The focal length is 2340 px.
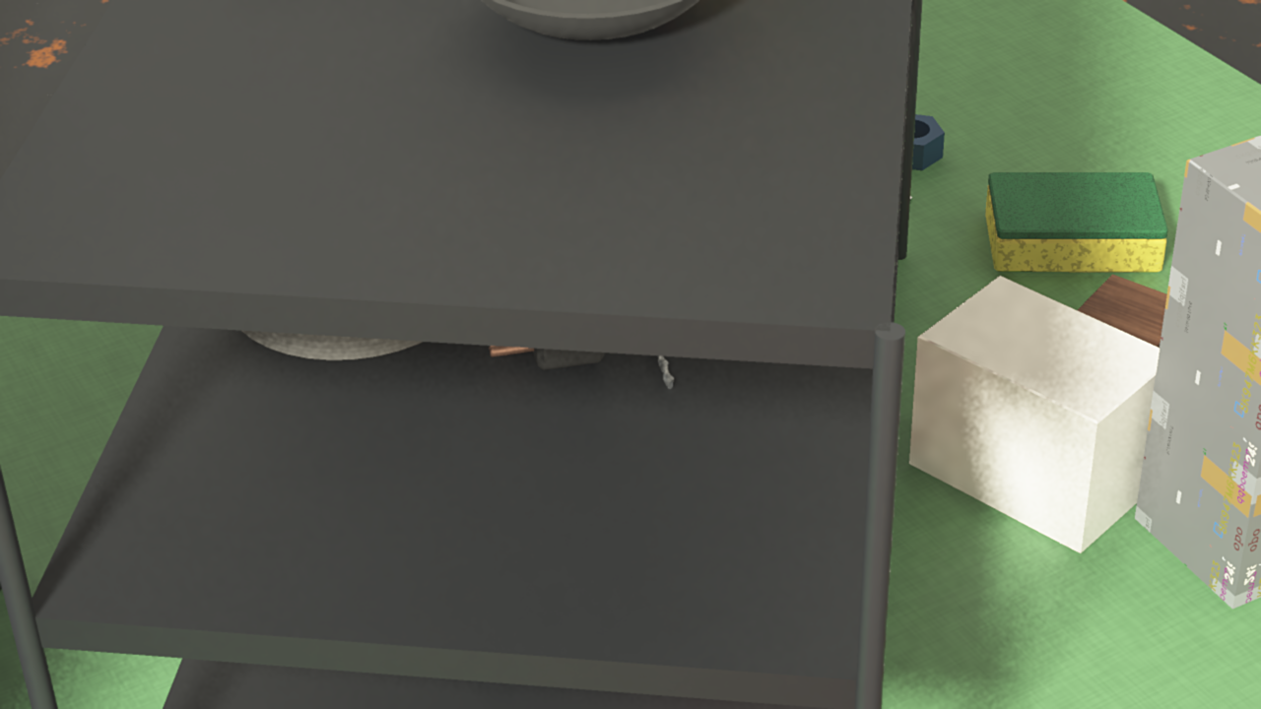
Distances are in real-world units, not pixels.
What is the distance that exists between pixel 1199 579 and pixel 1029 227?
9.71 inches

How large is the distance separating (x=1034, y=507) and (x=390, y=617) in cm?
37.3

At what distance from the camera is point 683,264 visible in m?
0.716

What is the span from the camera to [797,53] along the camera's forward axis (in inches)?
32.21

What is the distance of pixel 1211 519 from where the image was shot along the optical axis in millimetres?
1018

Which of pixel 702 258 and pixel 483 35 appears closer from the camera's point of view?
pixel 702 258

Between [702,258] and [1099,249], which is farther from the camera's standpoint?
[1099,249]

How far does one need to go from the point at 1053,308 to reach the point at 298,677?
382 millimetres

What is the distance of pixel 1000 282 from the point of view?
1095mm

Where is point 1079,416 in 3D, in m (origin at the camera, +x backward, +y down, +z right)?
(-1.016, 0.027, 0.195)

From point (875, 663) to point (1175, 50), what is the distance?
75.6cm

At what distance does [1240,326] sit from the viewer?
3.142 ft

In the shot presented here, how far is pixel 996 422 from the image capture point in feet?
3.457

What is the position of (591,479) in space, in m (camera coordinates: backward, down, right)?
(-0.859, 0.046, -0.014)

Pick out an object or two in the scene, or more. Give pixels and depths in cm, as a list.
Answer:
- box (1034, 411): 103.3 cm

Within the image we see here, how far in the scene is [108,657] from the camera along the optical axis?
101.6cm

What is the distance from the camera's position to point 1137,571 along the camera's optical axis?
1046mm

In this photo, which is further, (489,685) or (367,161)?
(489,685)
